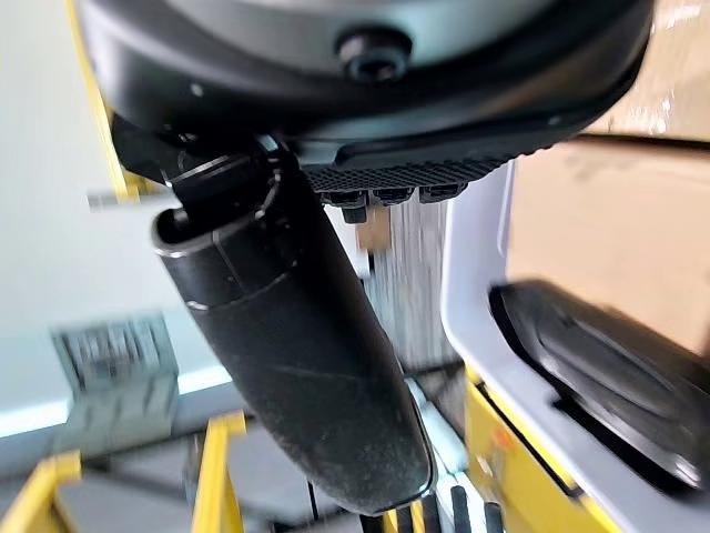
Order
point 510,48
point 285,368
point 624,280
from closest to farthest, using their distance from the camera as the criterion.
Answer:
point 510,48 < point 285,368 < point 624,280

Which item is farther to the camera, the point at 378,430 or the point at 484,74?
the point at 378,430

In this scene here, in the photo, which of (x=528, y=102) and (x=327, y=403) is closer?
(x=528, y=102)

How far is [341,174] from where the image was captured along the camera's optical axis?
7.9 cm

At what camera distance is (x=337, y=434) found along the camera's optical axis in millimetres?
82

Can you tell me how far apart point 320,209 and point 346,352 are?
3.1 centimetres

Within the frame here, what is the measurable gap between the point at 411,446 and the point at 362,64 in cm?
8.8

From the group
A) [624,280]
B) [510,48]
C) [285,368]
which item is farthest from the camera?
[624,280]

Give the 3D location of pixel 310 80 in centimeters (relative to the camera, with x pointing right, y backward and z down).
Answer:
(-0.7, -4.9, -2.8)

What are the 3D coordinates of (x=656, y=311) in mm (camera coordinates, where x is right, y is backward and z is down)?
(288, -319, 34)

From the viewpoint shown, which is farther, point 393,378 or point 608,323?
point 608,323

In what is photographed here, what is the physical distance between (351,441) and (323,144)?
69mm

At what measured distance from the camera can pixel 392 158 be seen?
0.221 feet

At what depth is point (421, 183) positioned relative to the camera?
9.2cm

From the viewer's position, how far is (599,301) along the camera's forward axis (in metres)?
0.374

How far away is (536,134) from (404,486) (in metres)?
0.095

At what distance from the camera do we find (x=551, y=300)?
1.369ft

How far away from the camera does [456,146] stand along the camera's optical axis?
6.2 cm

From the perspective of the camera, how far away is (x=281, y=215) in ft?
0.200

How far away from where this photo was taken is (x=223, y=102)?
5.2 cm

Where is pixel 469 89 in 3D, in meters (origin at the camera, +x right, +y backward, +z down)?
(0.017, -0.050, -0.028)

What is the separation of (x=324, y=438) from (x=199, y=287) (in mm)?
48

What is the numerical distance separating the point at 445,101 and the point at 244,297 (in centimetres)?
4.7
